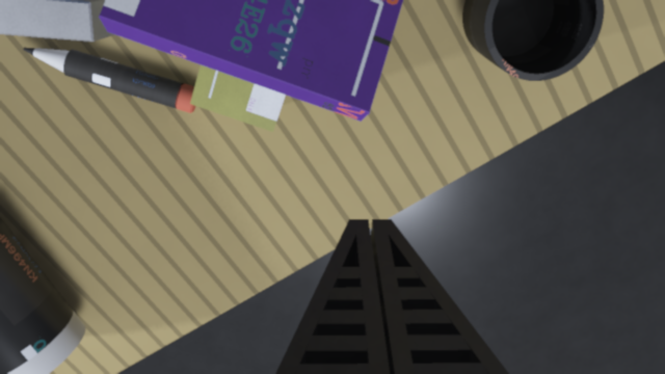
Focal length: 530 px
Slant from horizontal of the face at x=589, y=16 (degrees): 89
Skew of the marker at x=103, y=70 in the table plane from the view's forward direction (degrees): 69
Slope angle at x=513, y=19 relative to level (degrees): 0
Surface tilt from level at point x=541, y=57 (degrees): 87
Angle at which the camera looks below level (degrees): 68
